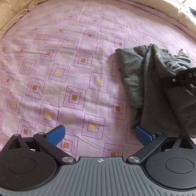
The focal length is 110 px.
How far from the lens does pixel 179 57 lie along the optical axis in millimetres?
233

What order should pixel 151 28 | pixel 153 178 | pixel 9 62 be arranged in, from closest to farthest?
pixel 153 178, pixel 9 62, pixel 151 28

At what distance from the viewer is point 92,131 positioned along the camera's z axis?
185 mm

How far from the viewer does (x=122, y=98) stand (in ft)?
0.697

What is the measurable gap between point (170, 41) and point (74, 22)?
35.6 centimetres

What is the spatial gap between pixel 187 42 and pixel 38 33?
0.663m

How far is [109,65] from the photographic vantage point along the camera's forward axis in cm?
23.3

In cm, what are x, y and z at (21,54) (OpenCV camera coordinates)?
(-18.8, -10.7, 21.0)

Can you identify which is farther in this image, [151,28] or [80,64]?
[151,28]

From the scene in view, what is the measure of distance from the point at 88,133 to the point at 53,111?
71mm

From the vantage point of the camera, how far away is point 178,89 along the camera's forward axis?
164 millimetres

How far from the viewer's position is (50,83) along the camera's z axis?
0.198m

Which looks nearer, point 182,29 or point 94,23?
point 94,23

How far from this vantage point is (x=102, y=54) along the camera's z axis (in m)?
0.239

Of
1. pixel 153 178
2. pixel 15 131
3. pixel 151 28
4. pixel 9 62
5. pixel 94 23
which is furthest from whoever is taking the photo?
pixel 151 28

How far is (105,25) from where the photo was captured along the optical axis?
28.3 cm

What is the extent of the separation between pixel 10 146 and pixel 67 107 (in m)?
0.129

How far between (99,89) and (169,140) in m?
0.155

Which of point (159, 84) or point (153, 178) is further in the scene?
point (159, 84)

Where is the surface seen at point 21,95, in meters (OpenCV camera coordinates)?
(-0.148, -0.006, 0.183)

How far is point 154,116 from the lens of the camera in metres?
0.187

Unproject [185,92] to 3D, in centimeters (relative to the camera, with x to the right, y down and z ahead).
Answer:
(15.3, -1.1, 15.3)

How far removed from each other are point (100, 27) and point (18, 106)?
287 millimetres
